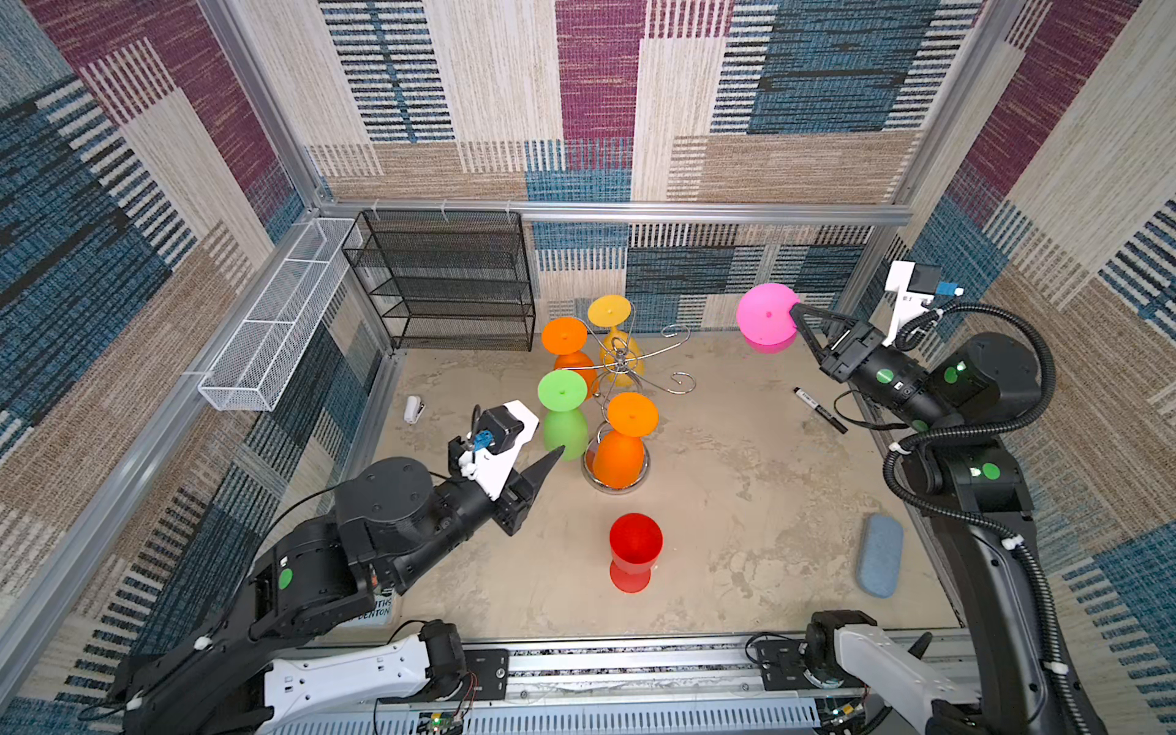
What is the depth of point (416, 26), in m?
0.728
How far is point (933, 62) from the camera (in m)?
0.794
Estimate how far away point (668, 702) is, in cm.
73.7
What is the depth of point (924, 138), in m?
0.879
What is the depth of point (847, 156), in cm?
91.7
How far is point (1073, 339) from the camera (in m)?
0.639
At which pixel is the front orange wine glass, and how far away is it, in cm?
(618, 460), 73.0 cm
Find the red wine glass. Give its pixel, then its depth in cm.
(636, 539), 76.0 cm
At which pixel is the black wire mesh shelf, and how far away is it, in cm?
(439, 280), 112.6 cm
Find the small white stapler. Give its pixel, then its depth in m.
(414, 403), 1.056 m
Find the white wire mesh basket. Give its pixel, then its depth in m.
(256, 365), 0.720 m
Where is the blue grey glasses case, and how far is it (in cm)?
(880, 551), 84.4 cm
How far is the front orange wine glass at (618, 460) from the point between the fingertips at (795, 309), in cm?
33.9
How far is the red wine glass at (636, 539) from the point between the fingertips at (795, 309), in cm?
43.5
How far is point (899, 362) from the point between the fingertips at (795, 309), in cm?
12.7
